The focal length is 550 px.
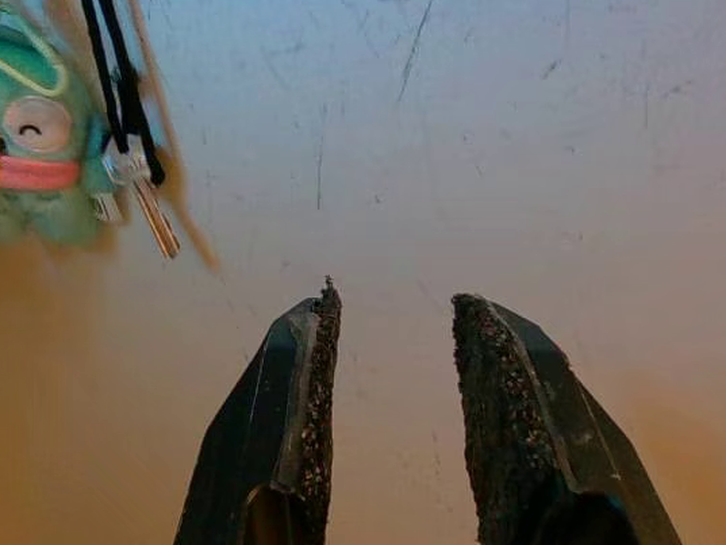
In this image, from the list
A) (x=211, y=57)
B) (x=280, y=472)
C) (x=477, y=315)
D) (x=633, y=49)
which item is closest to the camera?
(x=280, y=472)

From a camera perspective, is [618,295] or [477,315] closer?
[477,315]

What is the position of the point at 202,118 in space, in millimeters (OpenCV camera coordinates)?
(-58, -56, 195)

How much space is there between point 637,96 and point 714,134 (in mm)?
21

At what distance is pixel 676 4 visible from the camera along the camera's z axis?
13.1 centimetres

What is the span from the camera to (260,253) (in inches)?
8.53

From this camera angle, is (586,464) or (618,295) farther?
(618,295)

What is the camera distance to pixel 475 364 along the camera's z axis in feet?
0.32

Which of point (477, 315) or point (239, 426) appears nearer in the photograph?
point (239, 426)

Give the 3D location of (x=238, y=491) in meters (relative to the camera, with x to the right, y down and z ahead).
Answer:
(-0.015, 0.026, 0.066)

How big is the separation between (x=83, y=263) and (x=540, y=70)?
20.9cm

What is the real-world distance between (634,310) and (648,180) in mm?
42

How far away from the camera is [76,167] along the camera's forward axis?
219mm

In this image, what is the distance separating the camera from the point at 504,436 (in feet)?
0.27

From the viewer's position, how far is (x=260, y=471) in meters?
0.07

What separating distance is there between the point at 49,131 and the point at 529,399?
0.688 feet

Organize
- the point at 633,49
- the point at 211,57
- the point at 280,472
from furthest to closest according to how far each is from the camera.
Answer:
the point at 211,57 > the point at 633,49 > the point at 280,472

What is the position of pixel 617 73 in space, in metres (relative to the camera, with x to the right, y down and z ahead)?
(0.066, -0.052, 0.143)

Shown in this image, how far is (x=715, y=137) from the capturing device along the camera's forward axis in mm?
142

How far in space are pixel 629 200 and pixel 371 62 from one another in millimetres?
85

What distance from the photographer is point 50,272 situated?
0.845ft

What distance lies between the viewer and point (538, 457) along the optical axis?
0.235 feet
